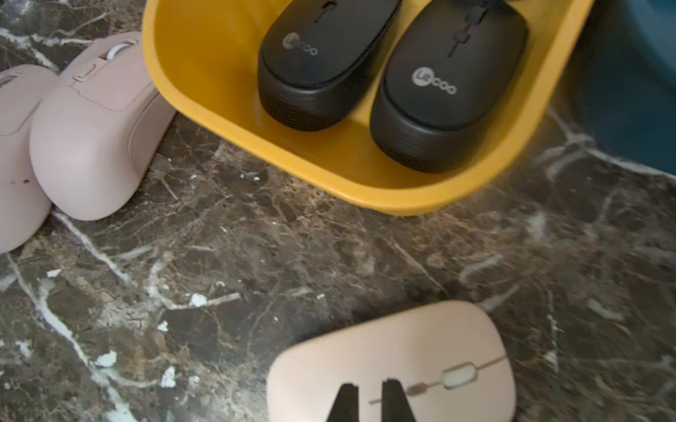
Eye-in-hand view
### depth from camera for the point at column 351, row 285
6.4 inches

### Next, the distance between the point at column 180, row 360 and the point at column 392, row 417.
5.5 inches

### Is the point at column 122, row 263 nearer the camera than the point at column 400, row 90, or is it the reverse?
the point at column 400, row 90

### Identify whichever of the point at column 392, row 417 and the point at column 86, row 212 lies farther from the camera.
the point at column 86, row 212

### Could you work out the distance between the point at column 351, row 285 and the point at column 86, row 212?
6.0 inches

